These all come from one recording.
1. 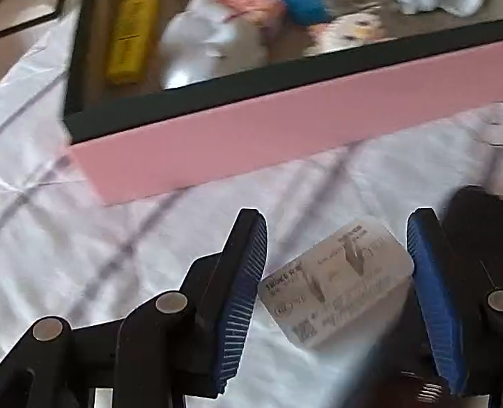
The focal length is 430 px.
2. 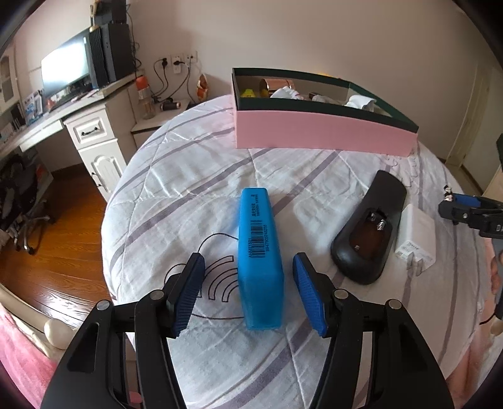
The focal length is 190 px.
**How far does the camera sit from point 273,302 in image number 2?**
88 millimetres.

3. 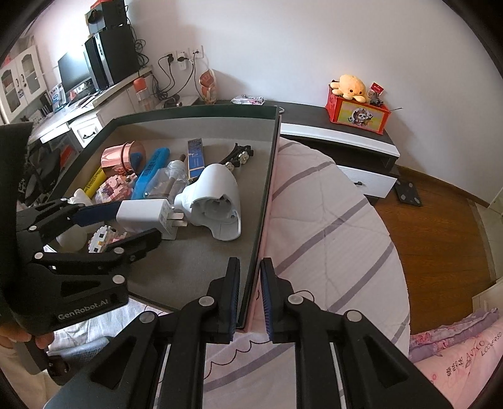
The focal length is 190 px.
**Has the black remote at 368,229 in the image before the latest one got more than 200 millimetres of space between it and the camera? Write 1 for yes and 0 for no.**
0

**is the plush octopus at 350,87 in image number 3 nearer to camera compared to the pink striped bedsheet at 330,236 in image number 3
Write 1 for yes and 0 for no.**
0

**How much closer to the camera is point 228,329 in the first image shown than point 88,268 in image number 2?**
698 millimetres.

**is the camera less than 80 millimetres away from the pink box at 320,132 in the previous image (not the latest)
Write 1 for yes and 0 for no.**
0

